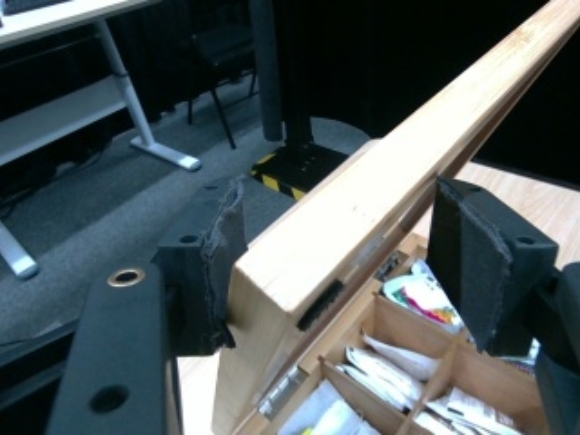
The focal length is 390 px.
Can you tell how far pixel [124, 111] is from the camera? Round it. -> 2.2 m
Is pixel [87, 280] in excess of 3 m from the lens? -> nope
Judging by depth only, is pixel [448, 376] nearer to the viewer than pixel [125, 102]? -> yep
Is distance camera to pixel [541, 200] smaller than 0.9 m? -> yep
